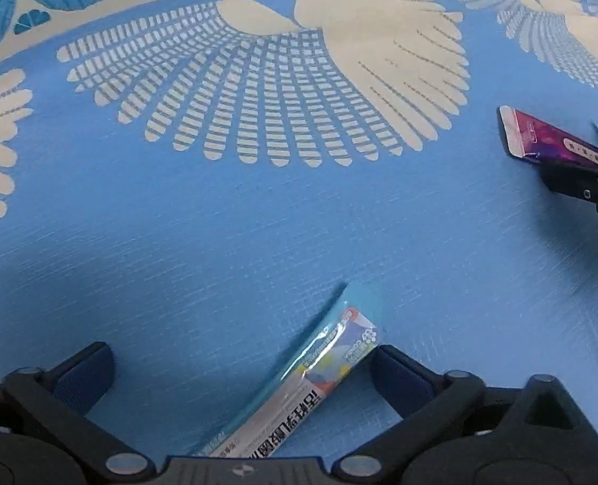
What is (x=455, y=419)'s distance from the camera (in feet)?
0.26

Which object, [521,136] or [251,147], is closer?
[251,147]

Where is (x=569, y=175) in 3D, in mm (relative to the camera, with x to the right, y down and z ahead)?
(155, -38, 186)

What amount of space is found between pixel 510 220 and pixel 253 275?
5.27 inches

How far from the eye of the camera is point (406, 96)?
20.8cm

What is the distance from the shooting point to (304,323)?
0.15m

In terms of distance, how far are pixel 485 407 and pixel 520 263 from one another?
0.12 m

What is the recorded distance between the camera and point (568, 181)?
18.7cm

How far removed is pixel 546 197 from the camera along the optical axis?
19.6 centimetres

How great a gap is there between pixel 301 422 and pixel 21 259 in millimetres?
138

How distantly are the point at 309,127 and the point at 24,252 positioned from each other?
147 mm

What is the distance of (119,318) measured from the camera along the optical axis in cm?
14.3

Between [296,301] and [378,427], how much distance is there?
0.06 m

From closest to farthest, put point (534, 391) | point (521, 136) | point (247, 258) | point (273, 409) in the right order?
point (534, 391) → point (273, 409) → point (247, 258) → point (521, 136)

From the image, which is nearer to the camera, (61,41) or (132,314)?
(132,314)

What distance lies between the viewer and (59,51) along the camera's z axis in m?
0.17

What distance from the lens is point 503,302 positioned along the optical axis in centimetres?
16.7

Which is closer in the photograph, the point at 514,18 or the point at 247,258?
the point at 247,258

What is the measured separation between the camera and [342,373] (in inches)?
5.63

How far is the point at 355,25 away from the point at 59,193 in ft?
0.64

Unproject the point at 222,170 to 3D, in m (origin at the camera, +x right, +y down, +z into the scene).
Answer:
(-0.034, -0.033, 0.174)

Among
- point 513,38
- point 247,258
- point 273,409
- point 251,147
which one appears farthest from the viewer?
point 513,38

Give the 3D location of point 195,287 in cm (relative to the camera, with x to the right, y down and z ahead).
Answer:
(-4.1, 1.8, 15.3)
